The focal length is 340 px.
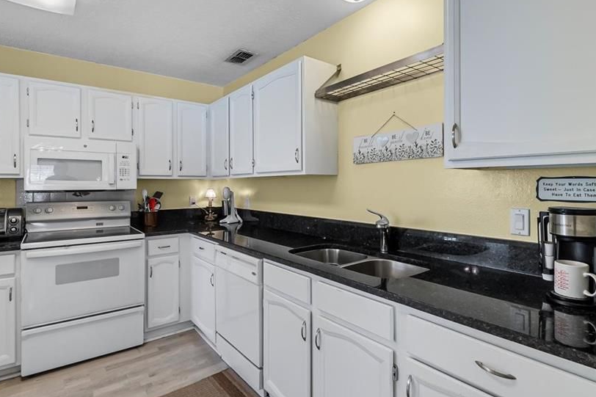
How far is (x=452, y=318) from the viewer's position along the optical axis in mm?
1089

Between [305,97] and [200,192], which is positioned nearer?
[305,97]

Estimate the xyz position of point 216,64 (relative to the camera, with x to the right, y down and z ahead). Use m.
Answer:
(-0.79, -1.30, 3.21)

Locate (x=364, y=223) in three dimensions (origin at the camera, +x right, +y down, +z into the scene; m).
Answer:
(0.44, 0.16, 2.27)

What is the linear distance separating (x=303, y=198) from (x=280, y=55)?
51.4 inches

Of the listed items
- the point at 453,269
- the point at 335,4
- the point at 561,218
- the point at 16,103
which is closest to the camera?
the point at 561,218

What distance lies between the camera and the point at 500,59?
4.06 ft

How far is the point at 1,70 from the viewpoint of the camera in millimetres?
2746

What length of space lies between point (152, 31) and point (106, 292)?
2.02m

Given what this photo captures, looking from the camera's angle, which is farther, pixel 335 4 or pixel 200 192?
pixel 200 192

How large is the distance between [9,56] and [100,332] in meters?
2.41

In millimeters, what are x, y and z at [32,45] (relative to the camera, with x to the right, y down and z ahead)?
(-2222, -1281, 2750)

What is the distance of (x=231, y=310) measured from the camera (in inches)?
92.2

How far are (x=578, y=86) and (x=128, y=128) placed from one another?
317 centimetres

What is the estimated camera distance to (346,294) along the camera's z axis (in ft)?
4.85

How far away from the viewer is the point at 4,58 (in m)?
2.75

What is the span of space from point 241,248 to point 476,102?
1513 mm

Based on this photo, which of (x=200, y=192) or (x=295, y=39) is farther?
(x=200, y=192)

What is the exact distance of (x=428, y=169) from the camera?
1.89 m

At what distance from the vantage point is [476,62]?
1307mm

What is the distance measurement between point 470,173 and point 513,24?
2.32 ft

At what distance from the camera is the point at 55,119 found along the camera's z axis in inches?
107

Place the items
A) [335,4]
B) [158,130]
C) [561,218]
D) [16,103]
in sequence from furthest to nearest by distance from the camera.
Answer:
1. [158,130]
2. [16,103]
3. [335,4]
4. [561,218]
